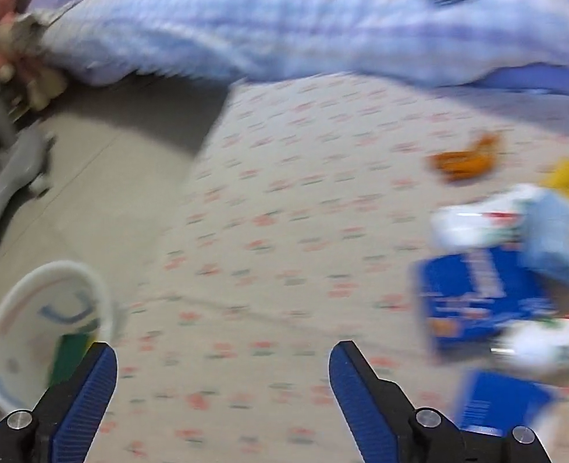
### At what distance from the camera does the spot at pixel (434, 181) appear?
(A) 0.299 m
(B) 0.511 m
(A) 0.299 m

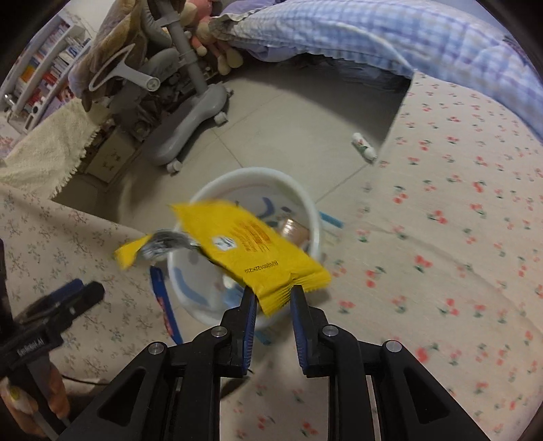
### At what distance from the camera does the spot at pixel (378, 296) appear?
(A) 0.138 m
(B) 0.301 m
(A) 0.138 m

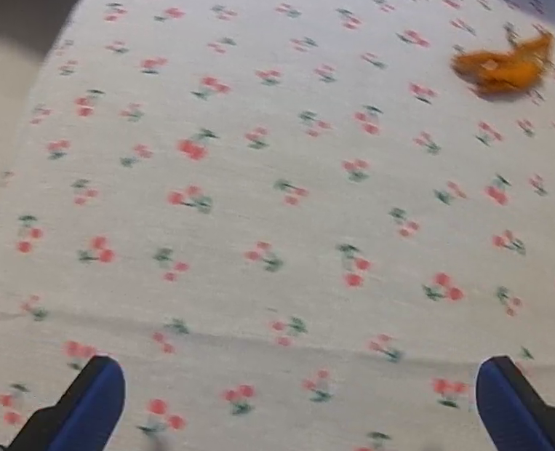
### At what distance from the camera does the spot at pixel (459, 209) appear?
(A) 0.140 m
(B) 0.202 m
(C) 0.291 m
(B) 0.202 m

